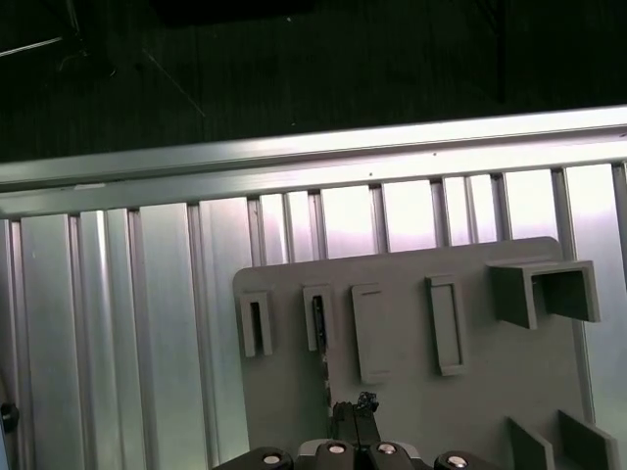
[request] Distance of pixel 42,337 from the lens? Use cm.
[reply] 24.4
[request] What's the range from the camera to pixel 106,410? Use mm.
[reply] 245
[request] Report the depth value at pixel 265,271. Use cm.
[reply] 24.2
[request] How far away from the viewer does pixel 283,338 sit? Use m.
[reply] 0.241
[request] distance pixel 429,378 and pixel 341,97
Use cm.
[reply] 91.7
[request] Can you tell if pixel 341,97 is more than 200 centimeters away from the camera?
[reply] Nope
